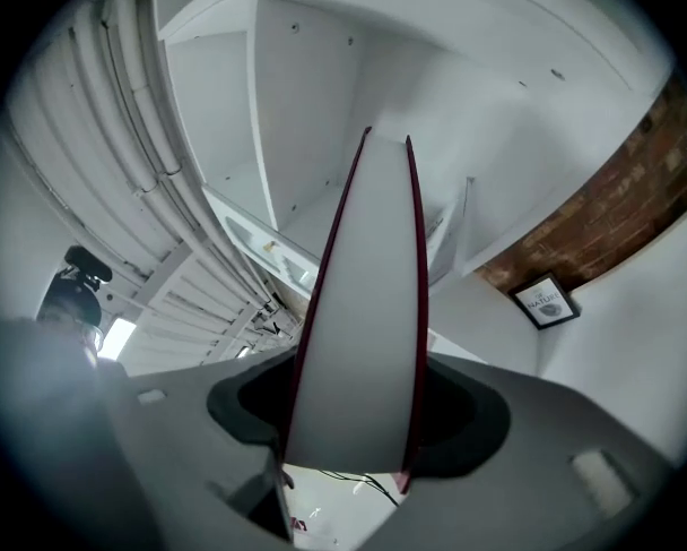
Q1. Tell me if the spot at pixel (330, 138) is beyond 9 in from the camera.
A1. Yes.

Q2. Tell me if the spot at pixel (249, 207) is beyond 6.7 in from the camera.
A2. Yes.

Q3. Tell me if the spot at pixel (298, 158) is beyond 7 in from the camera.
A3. Yes.

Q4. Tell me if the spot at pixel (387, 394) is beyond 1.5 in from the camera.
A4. Yes.

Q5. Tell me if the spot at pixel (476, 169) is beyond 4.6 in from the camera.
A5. Yes.

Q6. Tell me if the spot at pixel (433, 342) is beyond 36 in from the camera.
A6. No.

